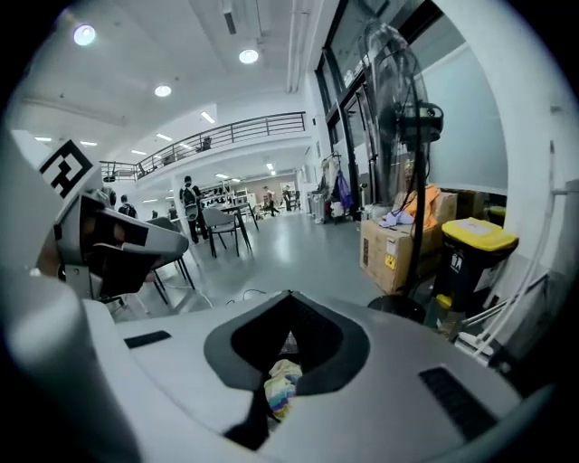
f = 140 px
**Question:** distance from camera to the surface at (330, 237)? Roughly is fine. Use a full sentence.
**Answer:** The surface at (330, 237) sits 230 centimeters from the camera.

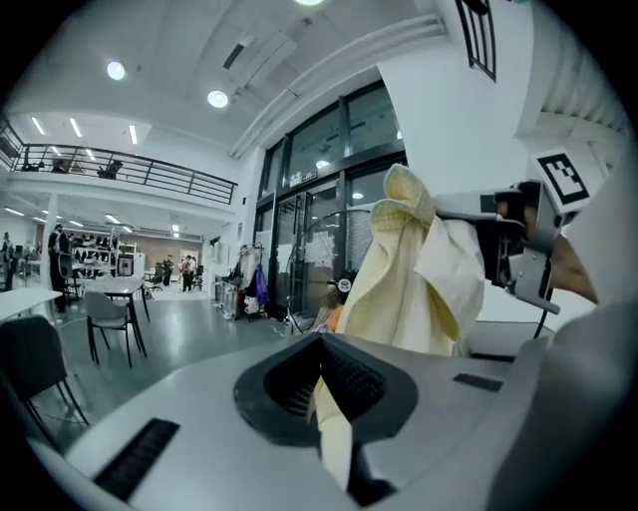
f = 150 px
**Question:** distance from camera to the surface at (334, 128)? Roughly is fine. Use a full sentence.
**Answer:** The surface at (334, 128) sits 249 centimeters from the camera.

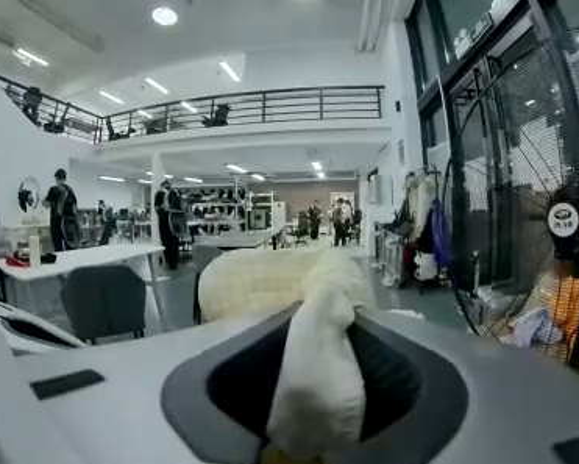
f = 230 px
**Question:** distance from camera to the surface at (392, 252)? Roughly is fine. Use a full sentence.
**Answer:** The surface at (392, 252) sits 319 centimeters from the camera.

